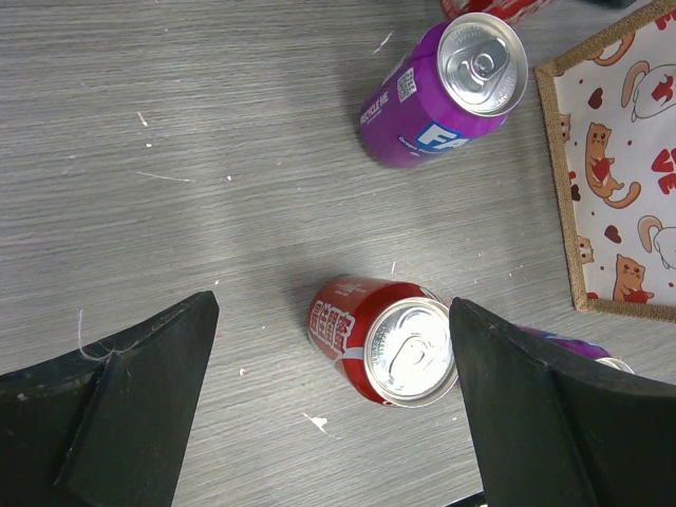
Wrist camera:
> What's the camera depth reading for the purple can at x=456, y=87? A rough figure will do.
0.21 m
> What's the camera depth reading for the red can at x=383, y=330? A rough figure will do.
0.19 m
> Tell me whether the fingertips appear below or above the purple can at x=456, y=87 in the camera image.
below
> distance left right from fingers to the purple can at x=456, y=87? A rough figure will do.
right by 0.06 m
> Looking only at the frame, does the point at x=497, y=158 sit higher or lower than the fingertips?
higher
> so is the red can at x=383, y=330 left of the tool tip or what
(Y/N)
N
